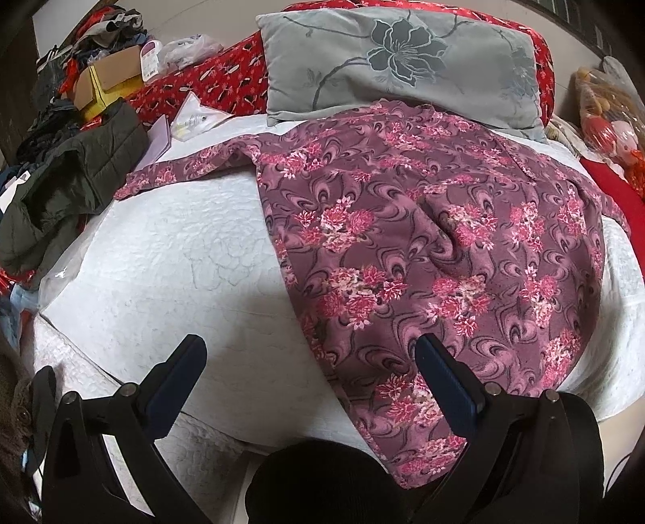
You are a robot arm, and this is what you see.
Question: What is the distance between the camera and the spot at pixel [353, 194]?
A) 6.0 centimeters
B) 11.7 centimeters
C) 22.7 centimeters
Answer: C)

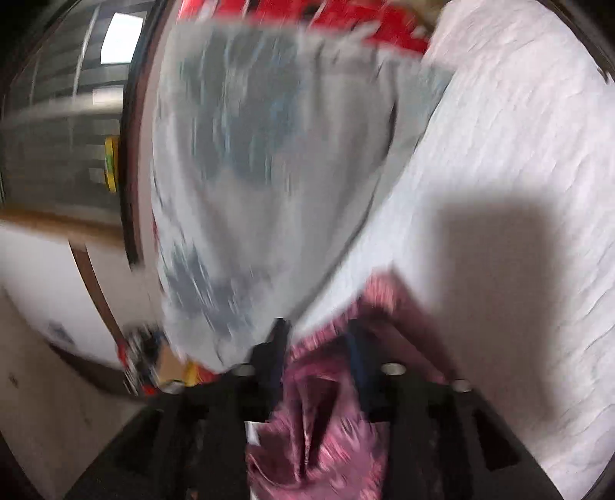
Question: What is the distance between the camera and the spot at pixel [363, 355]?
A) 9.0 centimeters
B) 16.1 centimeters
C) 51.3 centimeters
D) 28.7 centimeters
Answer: A)

